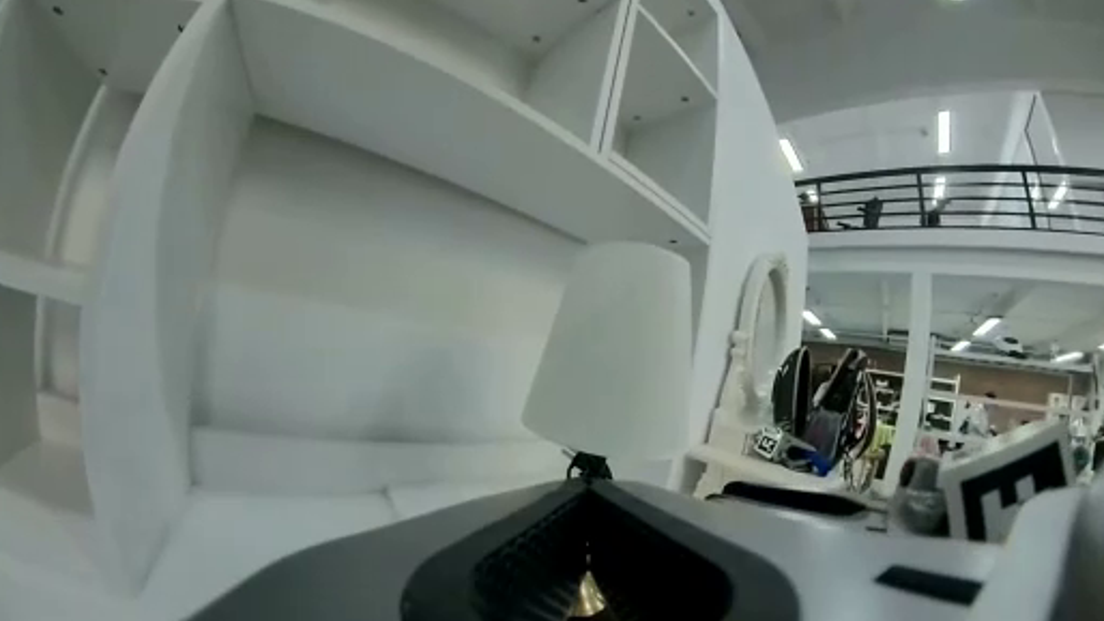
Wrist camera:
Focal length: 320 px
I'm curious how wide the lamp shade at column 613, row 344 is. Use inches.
5.2
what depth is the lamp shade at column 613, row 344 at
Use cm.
25.8
